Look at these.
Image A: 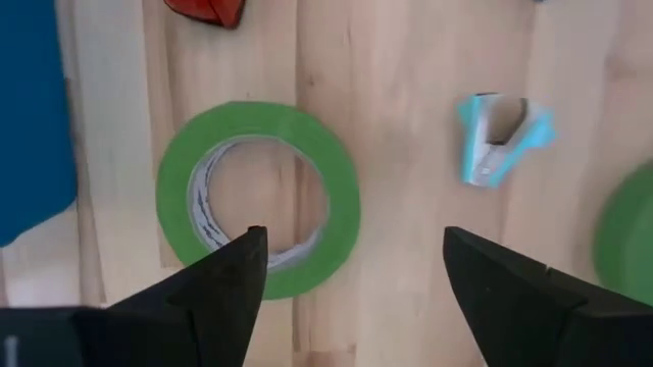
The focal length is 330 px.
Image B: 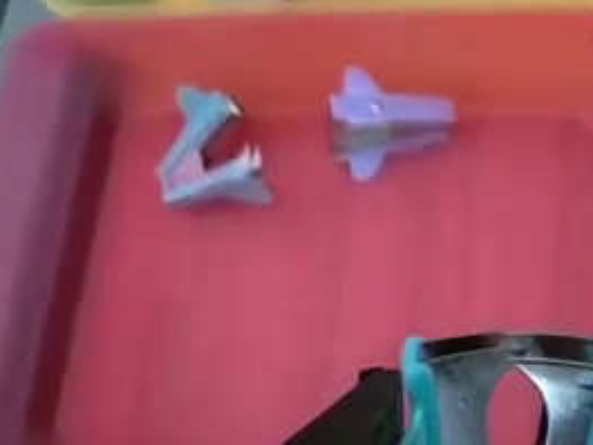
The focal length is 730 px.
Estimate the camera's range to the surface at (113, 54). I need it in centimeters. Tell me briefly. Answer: Its depth is about 34.3 cm.
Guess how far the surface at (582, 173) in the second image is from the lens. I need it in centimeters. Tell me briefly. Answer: About 29.2 cm from the camera.
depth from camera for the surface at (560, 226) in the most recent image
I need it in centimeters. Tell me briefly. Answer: I'd say 28.8 cm.
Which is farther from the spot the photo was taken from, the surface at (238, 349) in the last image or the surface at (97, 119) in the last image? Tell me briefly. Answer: My answer is the surface at (97, 119) in the last image.
